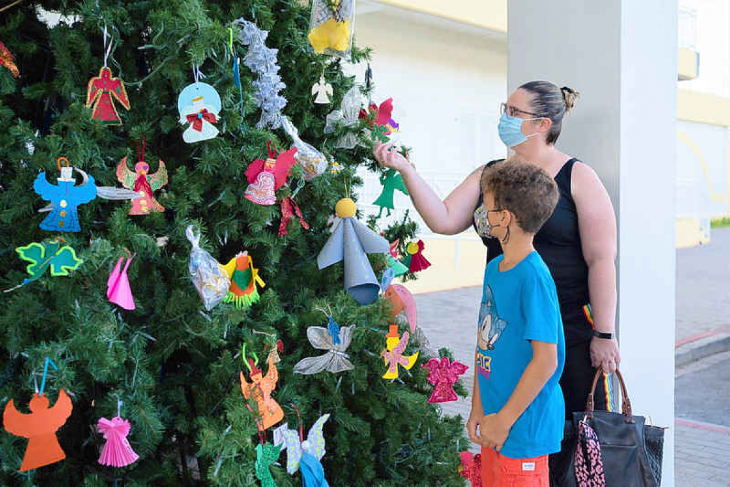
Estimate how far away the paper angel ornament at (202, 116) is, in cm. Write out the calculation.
Edge pixels: (199, 81), (199, 141)
Physical size ≈ 17.1 cm
Apparent size = 141 − 81 = 60 px
Focal length ≈ 720 px
Depth = focal length × physical size / apparent size = 720 × 17.1 / 60 = 205.2 cm
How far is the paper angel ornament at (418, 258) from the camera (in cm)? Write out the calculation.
Edge pixels: (409, 242), (419, 272)
Physical size ≈ 12.9 cm
Apparent size = √((419 − 409)² + (272 − 242)²) = 32 px
Depth = focal length × physical size / apparent size = 720 × 12.9 / 32 = 290.2 cm
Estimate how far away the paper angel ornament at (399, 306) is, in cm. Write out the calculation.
Edge pixels: (392, 284), (414, 332)
Physical size ≈ 19.4 cm
Apparent size = √((414 − 392)² + (332 − 284)²) = 53 px
Depth = focal length × physical size / apparent size = 720 × 19.4 / 53 = 263.5 cm
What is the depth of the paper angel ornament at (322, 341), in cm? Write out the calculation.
Edge pixels: (293, 366), (354, 366)
Physical size ≈ 19.3 cm
Apparent size = 354 − 293 = 61 px
Depth = focal length × physical size / apparent size = 720 × 19.3 / 61 = 227.8 cm
